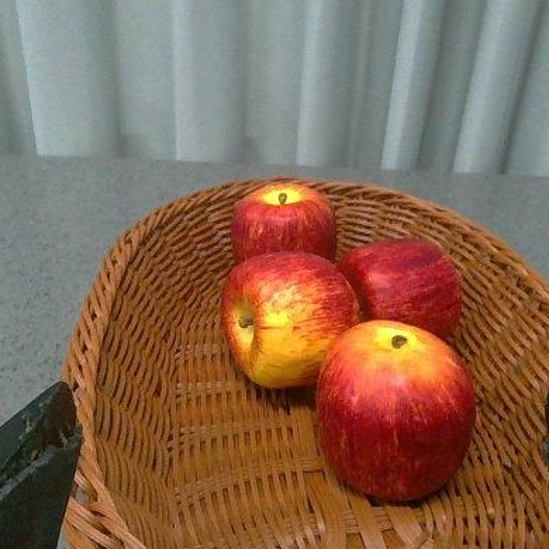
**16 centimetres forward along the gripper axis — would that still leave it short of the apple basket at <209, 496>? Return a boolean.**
False

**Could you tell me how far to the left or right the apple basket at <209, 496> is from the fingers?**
Left: 2.7 centimetres.

